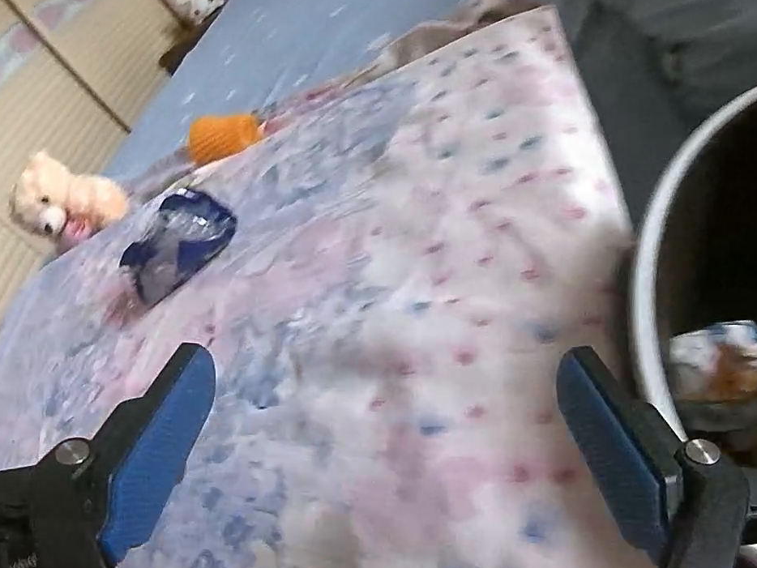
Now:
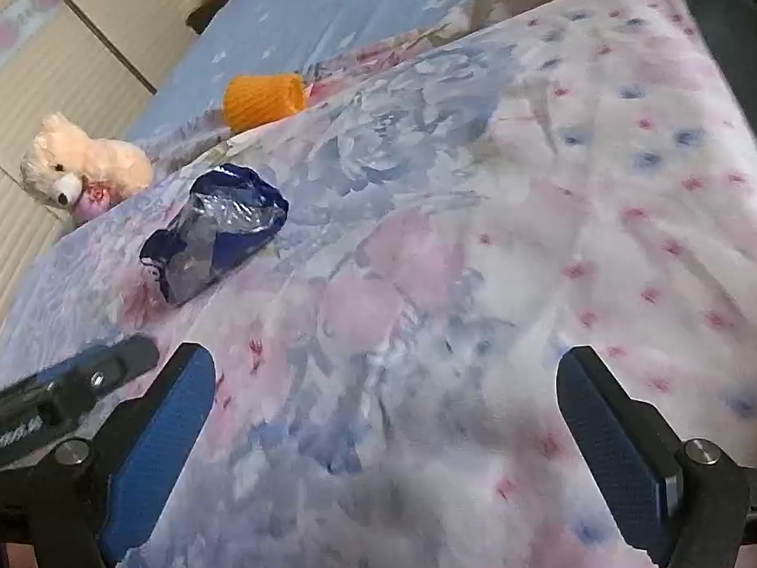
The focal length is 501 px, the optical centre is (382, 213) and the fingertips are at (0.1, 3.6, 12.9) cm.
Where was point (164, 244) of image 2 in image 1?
[139, 253]
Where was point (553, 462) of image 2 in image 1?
[406, 380]
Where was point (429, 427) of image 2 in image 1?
[325, 366]
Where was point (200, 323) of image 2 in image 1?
[169, 316]
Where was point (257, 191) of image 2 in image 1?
[212, 208]
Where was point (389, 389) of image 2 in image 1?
[300, 343]
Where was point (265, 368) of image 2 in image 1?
[216, 342]
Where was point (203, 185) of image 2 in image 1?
[168, 204]
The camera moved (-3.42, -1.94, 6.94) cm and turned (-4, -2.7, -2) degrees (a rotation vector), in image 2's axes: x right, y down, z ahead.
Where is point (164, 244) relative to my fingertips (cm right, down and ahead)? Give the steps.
Same point in image 1: (139, 253)
Lens distortion: large, but it has little effect on this depth
Without the rotation = (139, 253) rotated by (4, 2.7, 2) degrees = (167, 210)
Shift in y = 210 - 244 = -34 px
Pixels from centre = 210 - 213 = -3 px
Depth = (focal length * move down - pixels from centre * move ahead) / shift = (501 * (-1.94) - (-3) * 6.94) / (-34) = (-971.94 - (-20.82)) / (-34) = -951.12 / (-34) = 28.0 cm
Right of the camera ≈ -13.0 cm
Down from the camera ≈ 1.8 cm
From the fingertips = (right, down, depth) - fingertips = (-13.0, 1.8, 28.0) - (0.1, 3.6, 12.9) = (-13.1, -1.8, 15.1) cm
Would closing now pinch that exact spot? no
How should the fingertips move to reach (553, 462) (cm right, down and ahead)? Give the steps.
Same point in image 1: (406, 380)
Lens distortion: too large to triangulate
Estimated depth ≈ 13.0 cm
Right of the camera ≈ 5.1 cm
Down from the camera ≈ 7.4 cm
From the fingertips = (right, down, depth) - fingertips = (5.1, 7.4, 13.0) - (0.1, 3.6, 12.9) = (5.0, 3.8, 0.1) cm
Would closing now pinch that exact spot? no
